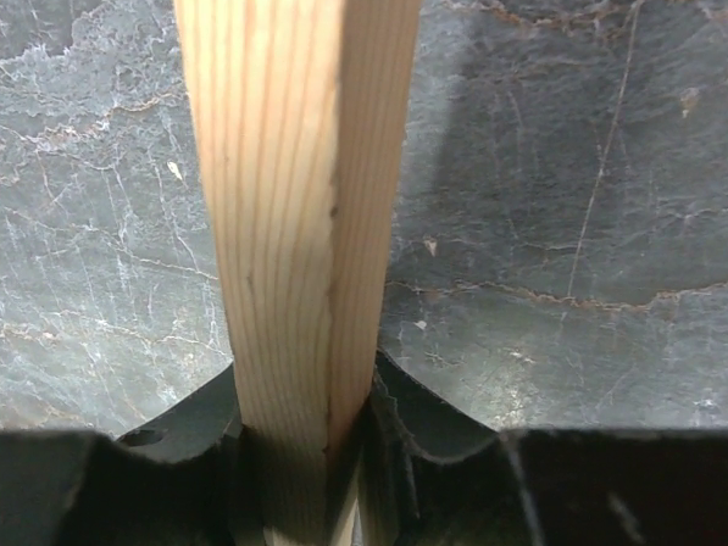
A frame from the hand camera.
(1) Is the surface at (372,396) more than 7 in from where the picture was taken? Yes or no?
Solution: No.
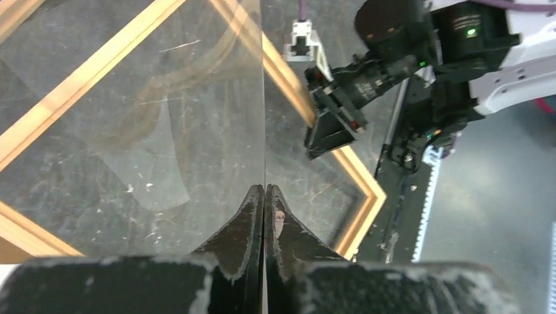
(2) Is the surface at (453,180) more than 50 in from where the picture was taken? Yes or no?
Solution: No.
